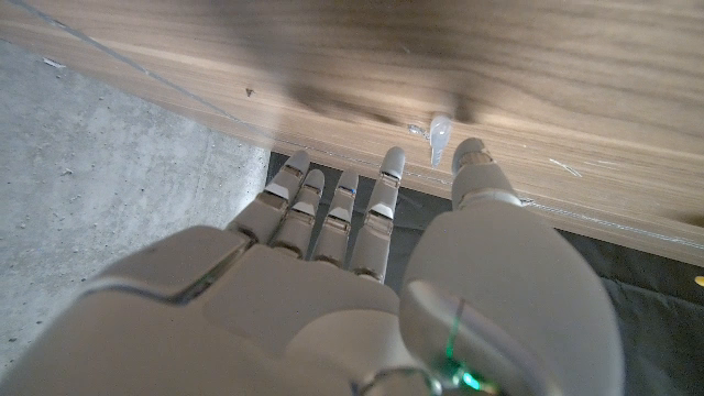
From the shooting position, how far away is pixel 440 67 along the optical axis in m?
0.099

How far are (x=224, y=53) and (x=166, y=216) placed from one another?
1.700 feet

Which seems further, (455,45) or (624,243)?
(624,243)

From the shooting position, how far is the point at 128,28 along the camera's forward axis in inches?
5.90

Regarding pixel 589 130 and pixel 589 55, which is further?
pixel 589 130

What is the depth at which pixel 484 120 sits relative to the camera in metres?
0.134

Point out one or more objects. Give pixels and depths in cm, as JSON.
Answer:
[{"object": "pipette", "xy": [439, 139], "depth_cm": 15.5}]

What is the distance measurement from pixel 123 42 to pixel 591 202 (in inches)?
16.63

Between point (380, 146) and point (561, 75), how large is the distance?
0.185 metres

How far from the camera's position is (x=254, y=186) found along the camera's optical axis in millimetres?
789

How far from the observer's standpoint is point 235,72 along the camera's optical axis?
0.169 m

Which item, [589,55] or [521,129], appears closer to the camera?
[589,55]

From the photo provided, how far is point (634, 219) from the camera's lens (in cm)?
26.3

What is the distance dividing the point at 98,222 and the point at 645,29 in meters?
0.627

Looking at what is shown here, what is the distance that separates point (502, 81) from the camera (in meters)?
0.097

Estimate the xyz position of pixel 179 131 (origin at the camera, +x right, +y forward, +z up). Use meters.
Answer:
(-0.368, 0.509, 0.145)

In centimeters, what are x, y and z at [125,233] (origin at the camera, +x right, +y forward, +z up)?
(-43.5, 46.1, -4.7)

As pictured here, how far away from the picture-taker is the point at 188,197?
56.7 cm
